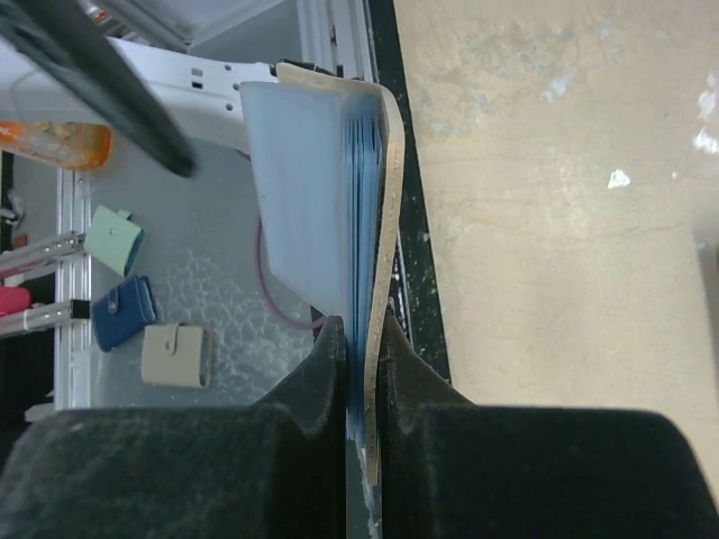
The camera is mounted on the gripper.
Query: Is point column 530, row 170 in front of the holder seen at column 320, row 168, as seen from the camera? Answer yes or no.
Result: No
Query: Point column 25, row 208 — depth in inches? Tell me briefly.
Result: 88.8 in from the camera.
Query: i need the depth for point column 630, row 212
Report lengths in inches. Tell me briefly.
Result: I'd say 15.1 in.
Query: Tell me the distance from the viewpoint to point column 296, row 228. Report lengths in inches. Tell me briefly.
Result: It's 7.4 in away.
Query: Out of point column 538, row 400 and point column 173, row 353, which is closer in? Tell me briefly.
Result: Point column 538, row 400 is closer to the camera.
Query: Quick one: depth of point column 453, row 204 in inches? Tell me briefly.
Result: 17.9 in from the camera.
